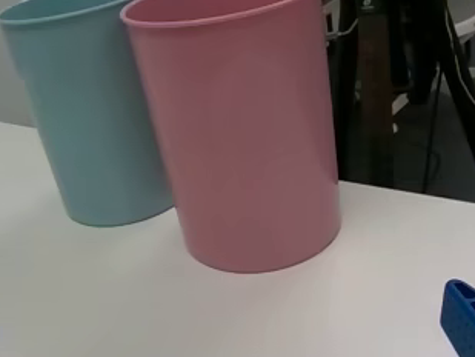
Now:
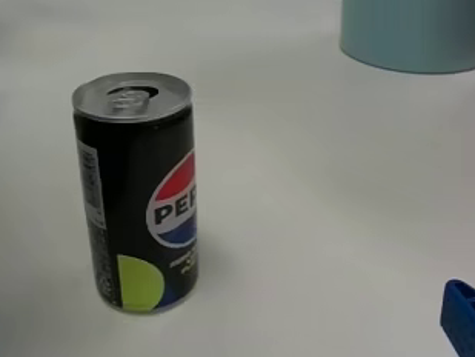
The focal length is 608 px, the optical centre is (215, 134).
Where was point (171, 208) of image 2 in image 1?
out of view
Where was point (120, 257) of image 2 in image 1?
out of view
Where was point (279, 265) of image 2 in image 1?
out of view
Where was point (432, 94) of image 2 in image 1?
[141, 248]
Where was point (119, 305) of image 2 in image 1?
out of view
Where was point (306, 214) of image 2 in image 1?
out of view
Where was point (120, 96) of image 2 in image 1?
out of view
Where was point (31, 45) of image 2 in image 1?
out of view
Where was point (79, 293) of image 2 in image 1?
out of view
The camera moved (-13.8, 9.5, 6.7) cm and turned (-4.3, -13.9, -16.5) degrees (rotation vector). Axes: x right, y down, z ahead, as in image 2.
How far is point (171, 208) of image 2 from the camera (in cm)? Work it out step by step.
In image 1: out of view, so can't triangulate
Depth ≈ 26.5 cm
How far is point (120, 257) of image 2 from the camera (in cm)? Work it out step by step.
In image 1: out of view, so can't triangulate
Depth ≈ 27.0 cm
